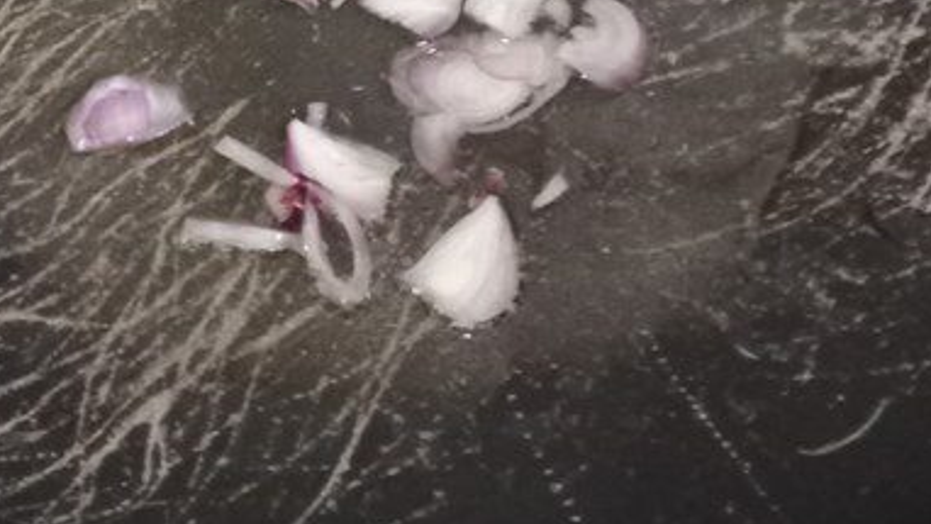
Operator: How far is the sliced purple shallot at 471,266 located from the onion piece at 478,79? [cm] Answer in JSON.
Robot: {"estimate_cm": 3.9}
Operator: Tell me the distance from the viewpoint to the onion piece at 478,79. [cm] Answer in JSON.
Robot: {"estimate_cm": 48.4}
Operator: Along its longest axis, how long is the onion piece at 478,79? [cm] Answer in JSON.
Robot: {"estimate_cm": 2.9}
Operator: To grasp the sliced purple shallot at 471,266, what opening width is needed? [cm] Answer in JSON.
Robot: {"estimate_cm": 1.9}
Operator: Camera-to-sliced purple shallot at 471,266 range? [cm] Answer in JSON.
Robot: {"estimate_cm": 45.7}
